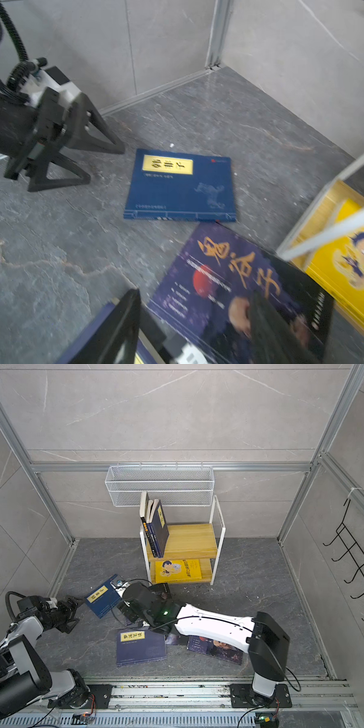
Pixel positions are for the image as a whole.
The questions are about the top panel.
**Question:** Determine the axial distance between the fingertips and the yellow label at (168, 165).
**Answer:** Estimated 29 centimetres.

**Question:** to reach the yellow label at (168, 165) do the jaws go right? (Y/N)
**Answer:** N

